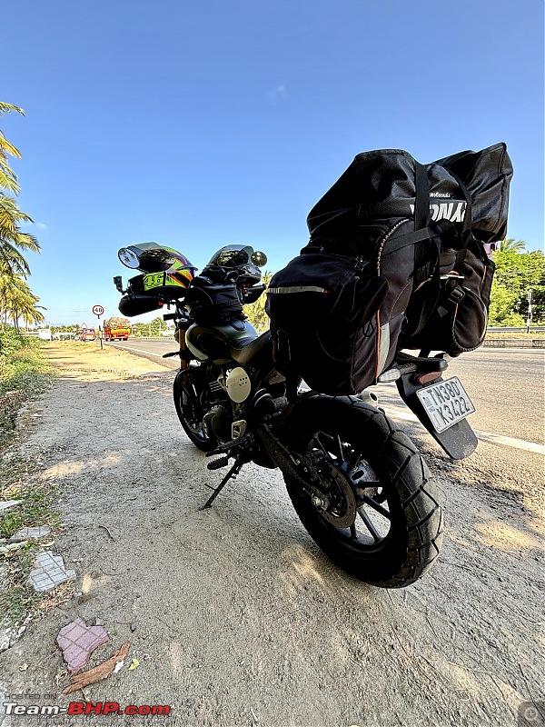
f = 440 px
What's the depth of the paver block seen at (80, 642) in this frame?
1.06 meters
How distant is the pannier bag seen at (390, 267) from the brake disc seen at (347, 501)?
0.66 meters
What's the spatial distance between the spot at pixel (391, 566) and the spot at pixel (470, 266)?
0.79 meters
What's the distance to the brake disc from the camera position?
1.22 meters
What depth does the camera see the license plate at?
1.20 meters
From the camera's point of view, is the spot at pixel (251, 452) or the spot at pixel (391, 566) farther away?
the spot at pixel (251, 452)
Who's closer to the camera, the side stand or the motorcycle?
the motorcycle
